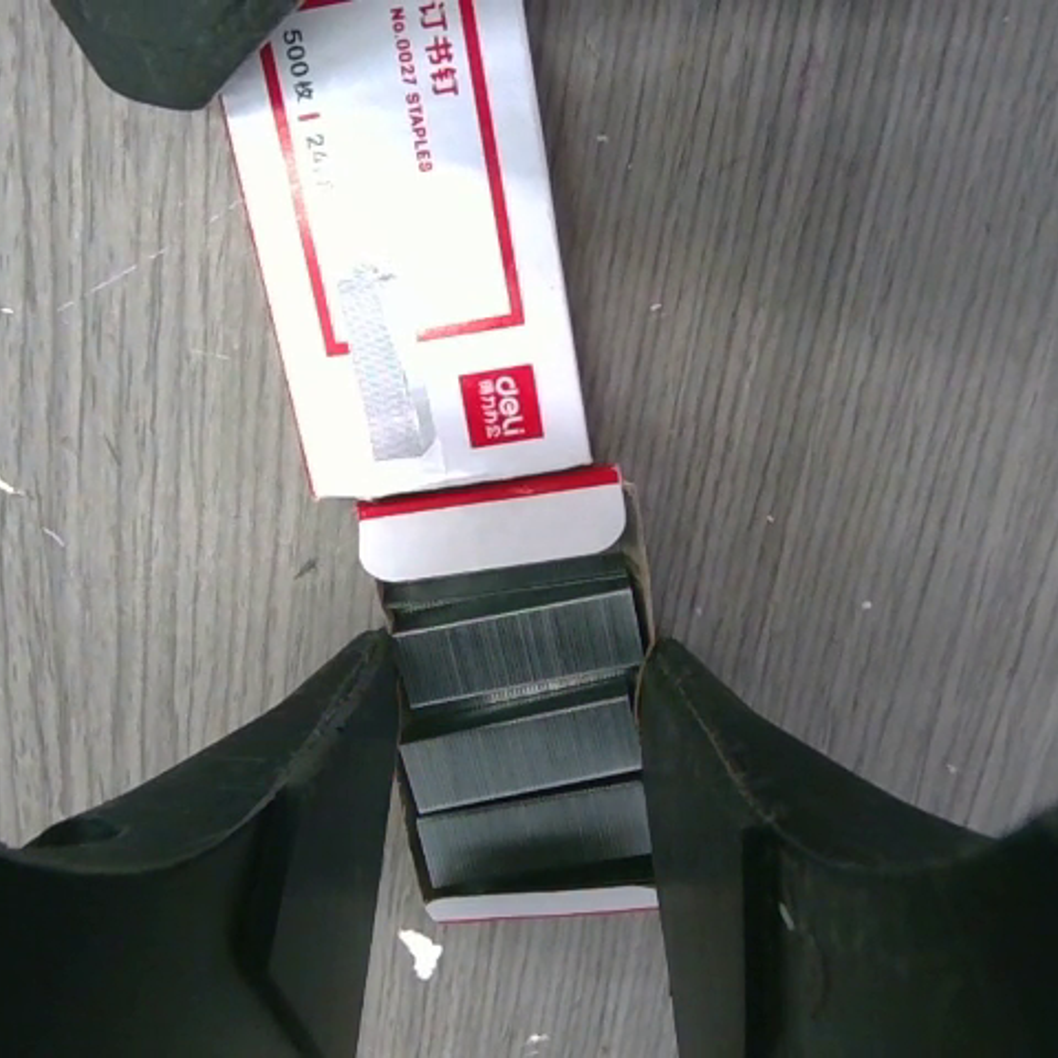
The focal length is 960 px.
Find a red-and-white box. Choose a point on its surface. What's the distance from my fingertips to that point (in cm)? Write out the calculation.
Where the fingertips would meet: pixel (515, 656), depth ≈ 14.9 cm
Red-and-white box: pixel (380, 111), depth ≈ 11.6 cm
Ahead = object depth - fingertip depth = 11.6 - 14.9 = -3.3 cm
Right of the fingertips ≈ -1.6 cm
Down from the fingertips ≈ -7.1 cm
Total distance = √(ahead² + right² + down²) = √((-3.3)² + (-1.6)² + (-7.1)²) = 8.0 cm
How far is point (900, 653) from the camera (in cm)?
14.9
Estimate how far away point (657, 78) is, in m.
0.126
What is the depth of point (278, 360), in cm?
13.9
